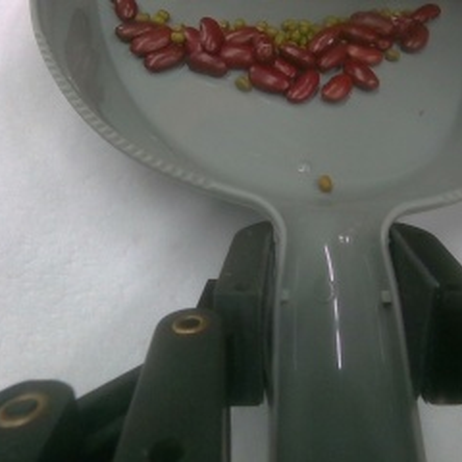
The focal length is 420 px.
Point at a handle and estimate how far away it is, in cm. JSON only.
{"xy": [343, 401], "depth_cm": 7.3}
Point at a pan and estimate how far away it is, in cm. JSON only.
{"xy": [416, 143], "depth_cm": 15.4}
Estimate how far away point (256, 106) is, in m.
0.150
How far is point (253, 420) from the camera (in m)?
0.091
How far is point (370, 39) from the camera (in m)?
0.171
